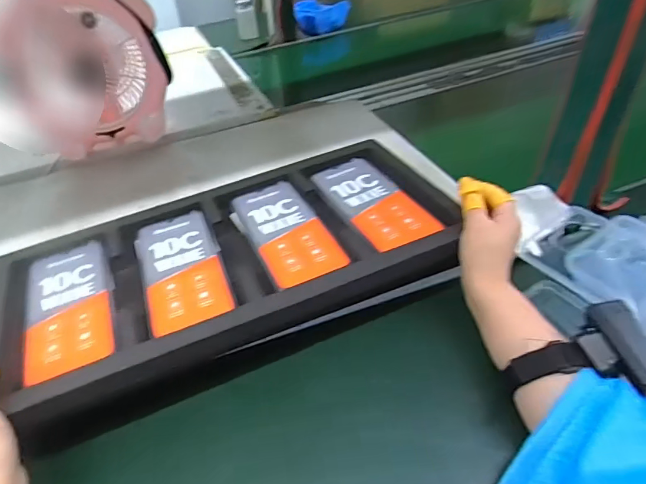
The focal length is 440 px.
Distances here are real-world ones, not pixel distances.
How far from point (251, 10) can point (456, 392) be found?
1177 millimetres

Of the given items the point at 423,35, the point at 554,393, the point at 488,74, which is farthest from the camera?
the point at 423,35

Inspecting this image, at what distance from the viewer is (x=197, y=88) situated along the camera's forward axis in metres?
1.000

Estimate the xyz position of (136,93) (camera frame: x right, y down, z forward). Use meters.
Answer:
(-0.324, -0.257, 0.738)

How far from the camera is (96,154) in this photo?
764mm

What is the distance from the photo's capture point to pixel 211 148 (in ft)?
2.695

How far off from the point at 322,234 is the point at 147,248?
19.3cm

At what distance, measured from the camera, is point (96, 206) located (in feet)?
2.161

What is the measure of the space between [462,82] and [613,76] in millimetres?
529

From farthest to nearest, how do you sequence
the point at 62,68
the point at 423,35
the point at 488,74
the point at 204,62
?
the point at 423,35, the point at 204,62, the point at 488,74, the point at 62,68

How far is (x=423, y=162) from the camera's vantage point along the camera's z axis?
671 mm

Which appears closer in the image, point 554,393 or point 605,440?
point 605,440

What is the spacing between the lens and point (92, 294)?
0.421m

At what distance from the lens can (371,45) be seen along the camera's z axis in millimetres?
2135

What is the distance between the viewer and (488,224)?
16.45 inches

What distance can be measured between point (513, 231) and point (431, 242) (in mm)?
74

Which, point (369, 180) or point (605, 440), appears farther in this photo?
point (369, 180)

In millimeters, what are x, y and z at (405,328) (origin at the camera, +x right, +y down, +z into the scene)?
(84, 88, 458)

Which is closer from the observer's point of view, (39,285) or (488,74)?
(39,285)

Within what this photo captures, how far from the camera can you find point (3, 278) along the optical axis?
438 mm

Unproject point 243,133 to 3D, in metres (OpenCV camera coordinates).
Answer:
(-0.159, -0.214, 0.858)

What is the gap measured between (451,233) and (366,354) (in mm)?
148

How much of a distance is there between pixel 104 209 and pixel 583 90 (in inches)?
24.70
